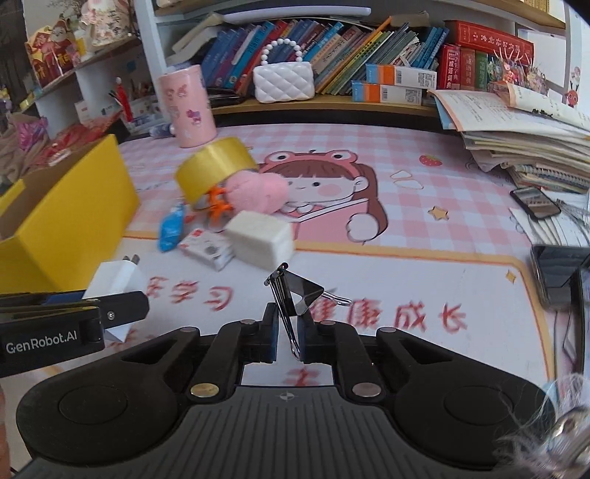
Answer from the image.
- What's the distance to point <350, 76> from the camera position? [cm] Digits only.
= 50.0
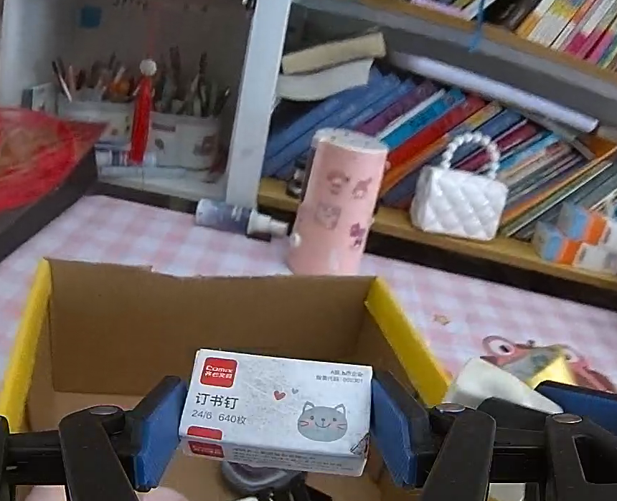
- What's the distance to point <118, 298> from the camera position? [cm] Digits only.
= 34.0
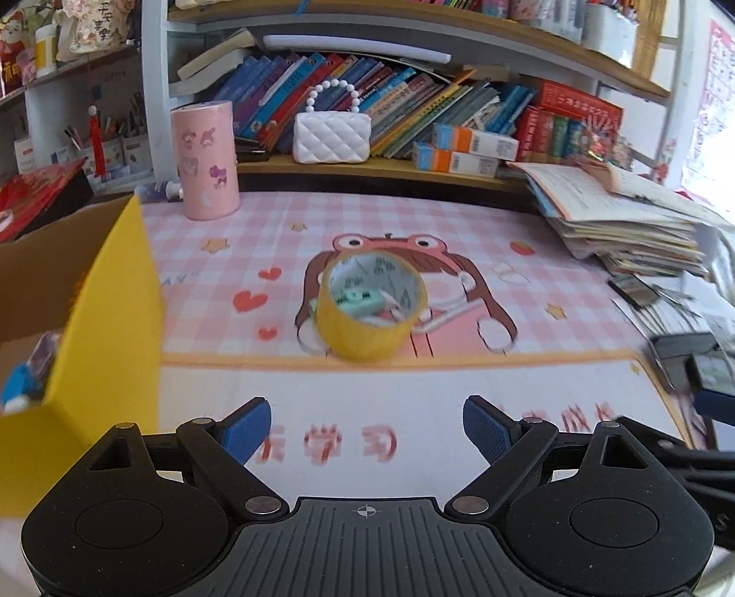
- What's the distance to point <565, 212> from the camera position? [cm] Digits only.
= 38.2
